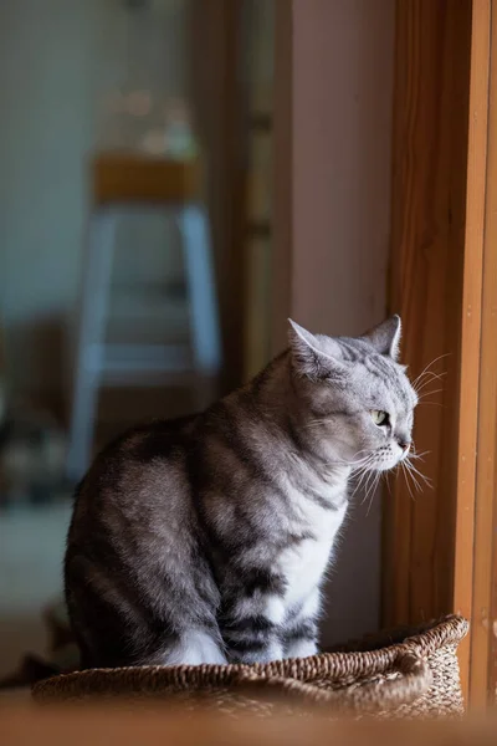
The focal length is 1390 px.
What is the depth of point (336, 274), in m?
1.55
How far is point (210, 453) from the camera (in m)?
1.34
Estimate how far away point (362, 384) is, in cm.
132.3
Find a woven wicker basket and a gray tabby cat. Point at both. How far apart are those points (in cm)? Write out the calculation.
Woven wicker basket: at (302, 680), depth: about 121.3 cm
Gray tabby cat: at (234, 510), depth: about 130.4 cm
Offset across the image: about 15.2 cm
Depth offset = 130.4 - 121.3 = 9.1 cm
Straight-line distance = sqrt(offset across the image^2 + depth offset^2) = sqrt(15.2^2 + 9.1^2) = 17.7 cm
